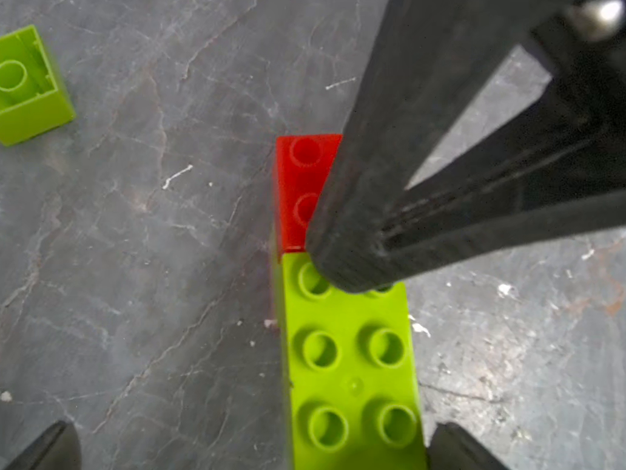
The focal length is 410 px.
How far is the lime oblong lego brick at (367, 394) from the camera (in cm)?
9.7
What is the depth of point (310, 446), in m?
0.094
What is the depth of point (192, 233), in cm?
16.8
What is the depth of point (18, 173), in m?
0.173
